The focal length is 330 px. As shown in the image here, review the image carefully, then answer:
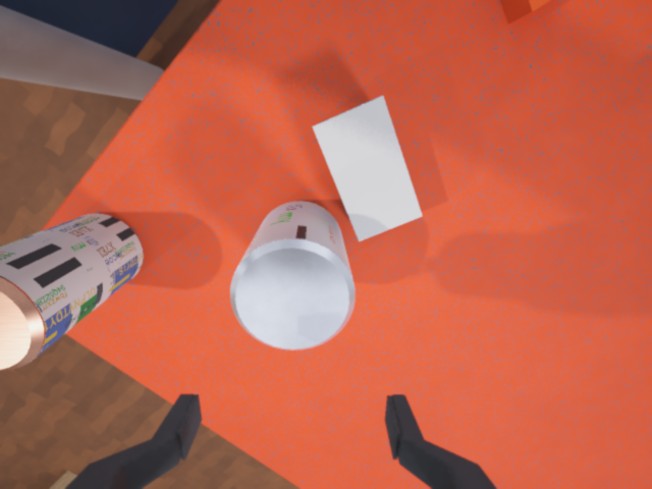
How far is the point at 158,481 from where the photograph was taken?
1.381m

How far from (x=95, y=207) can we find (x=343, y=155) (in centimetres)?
21.7

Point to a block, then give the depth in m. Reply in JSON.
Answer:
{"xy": [369, 168], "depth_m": 0.227}

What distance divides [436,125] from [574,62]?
4.40 inches

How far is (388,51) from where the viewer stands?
249mm

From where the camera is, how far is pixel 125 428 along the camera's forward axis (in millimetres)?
1281

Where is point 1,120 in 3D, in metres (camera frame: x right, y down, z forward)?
(-0.889, -0.339, 0.909)

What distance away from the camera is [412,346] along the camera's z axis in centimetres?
33.8

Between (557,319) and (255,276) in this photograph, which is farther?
(557,319)

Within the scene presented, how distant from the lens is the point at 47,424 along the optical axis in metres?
1.263

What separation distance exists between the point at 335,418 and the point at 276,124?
30.9cm

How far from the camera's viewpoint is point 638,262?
314 millimetres

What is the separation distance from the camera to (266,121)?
263 millimetres

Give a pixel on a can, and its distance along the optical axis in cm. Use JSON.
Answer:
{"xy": [294, 279], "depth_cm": 18.8}

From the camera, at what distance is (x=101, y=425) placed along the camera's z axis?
50.10 inches

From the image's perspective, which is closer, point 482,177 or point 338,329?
point 338,329

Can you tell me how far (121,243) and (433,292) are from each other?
0.275m

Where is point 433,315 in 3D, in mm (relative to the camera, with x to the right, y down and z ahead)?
(106, 70, 327)
